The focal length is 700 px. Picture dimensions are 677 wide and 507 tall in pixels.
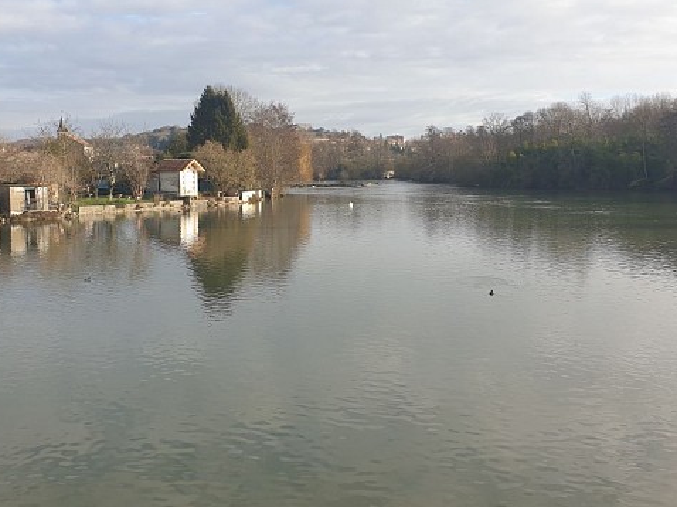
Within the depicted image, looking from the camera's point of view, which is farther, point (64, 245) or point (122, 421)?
point (64, 245)

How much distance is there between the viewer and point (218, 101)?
61.9m

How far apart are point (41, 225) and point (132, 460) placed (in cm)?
3029

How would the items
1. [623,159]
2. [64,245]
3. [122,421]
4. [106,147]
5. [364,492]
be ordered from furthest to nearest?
[623,159] → [106,147] → [64,245] → [122,421] → [364,492]

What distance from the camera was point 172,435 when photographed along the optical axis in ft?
29.5

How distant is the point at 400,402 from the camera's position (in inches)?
406

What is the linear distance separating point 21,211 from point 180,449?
32978 millimetres

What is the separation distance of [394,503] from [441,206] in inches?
1751

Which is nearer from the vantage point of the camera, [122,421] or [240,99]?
[122,421]

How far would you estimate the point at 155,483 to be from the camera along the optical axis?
774 cm

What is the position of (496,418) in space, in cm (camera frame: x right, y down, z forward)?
(213, 223, 981)

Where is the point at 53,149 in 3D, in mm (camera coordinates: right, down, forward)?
(-19944, -7272, 47798)

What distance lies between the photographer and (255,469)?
814cm

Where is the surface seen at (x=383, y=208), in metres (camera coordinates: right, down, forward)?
(3.07, -3.13, 49.21)

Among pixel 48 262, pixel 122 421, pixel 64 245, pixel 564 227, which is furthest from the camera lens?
pixel 564 227

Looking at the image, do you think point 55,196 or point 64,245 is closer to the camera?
point 64,245

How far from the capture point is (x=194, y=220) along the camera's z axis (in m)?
40.7

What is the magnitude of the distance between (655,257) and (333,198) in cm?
4091

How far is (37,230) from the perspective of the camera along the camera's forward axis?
33.2 meters

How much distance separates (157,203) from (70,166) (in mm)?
6205

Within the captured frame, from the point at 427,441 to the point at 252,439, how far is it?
7.19 feet

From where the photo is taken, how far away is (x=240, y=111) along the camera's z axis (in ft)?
232

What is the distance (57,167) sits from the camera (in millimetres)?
40572
